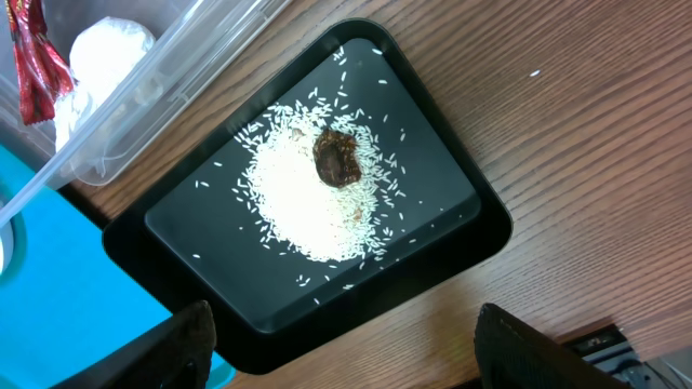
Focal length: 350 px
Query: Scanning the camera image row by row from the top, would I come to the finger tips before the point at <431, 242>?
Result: No.
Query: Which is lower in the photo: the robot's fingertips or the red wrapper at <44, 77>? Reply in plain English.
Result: The robot's fingertips are lower in the photo.
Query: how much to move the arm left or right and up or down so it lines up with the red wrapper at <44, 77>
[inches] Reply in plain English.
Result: Translate 7.9 inches left and 1.8 inches up.
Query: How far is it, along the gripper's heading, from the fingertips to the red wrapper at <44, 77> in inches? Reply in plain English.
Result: 6.7 inches more.
